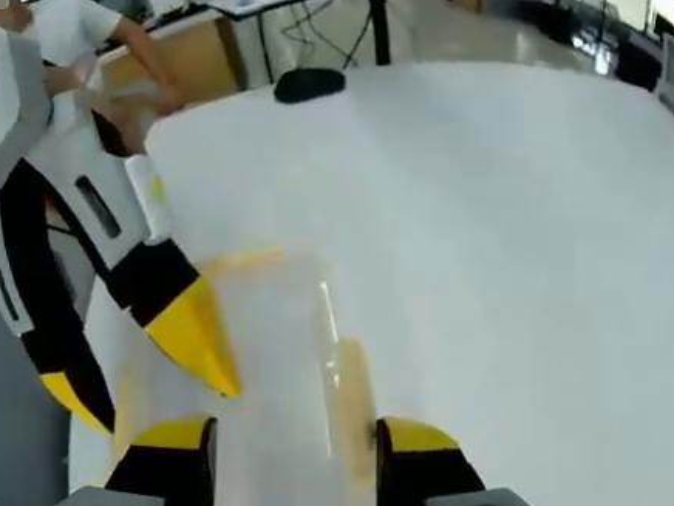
Q: How far is the spot at [503, 426] from where the picture was taken? I need it in centimeters. Roughly is fine.
A: 16cm
Q: In terms of depth, which comes first from the camera: the spot at [455, 166] or the spot at [367, 274]?
A: the spot at [367, 274]
Q: How far is the spot at [510, 364] from where the picture was taken? I need it in centimeters. Roughly is fine.
A: 18cm
